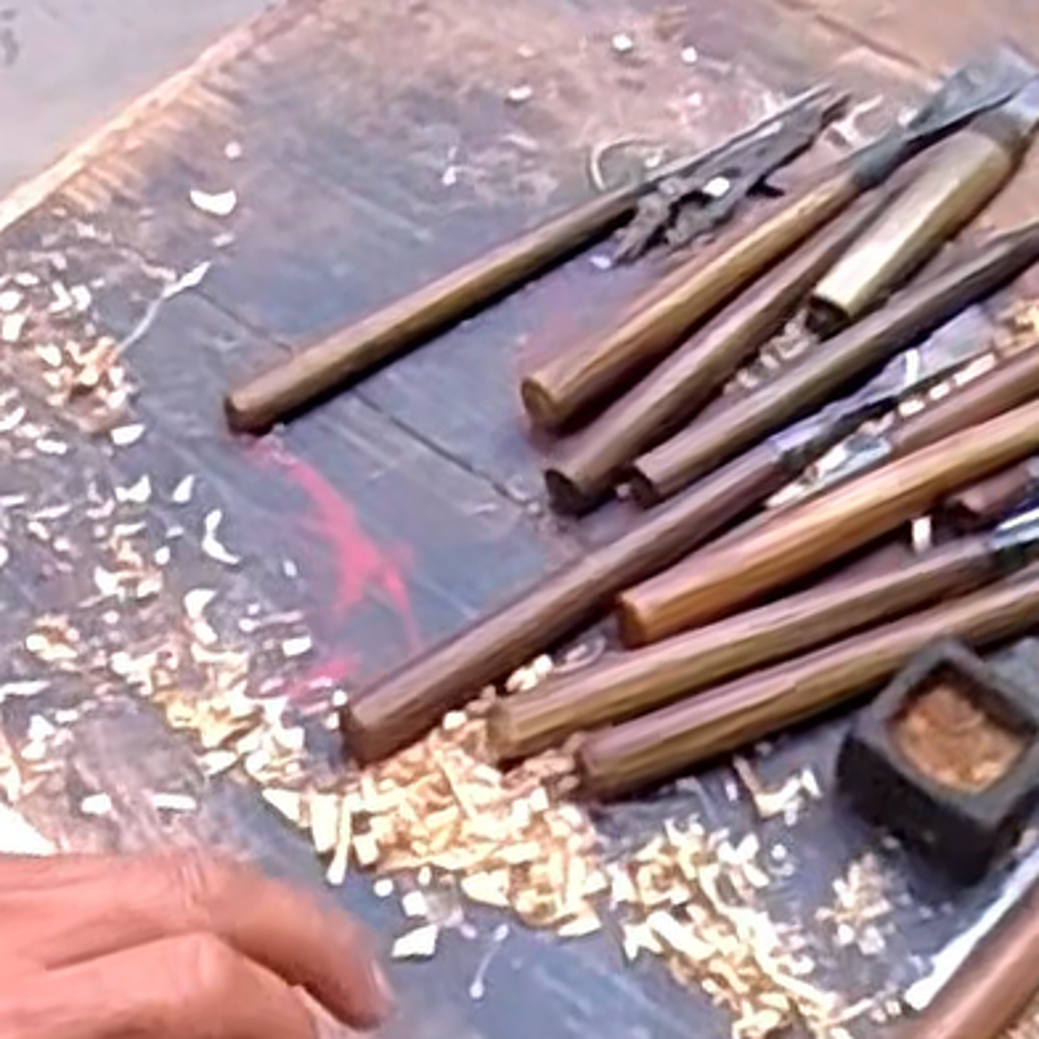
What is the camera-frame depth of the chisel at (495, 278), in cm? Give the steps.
Edges: (226, 423), (824, 86)
True size across the line of sight ~ 23.4 cm
Size in the image = sqrt((824 - 226)**2 + (423 - 86)**2) = 686 px
Focal length ~ 1770 px
Depth = focal length * true size / size in the image = 1770 * 23.4 / 686 = 60.4 cm
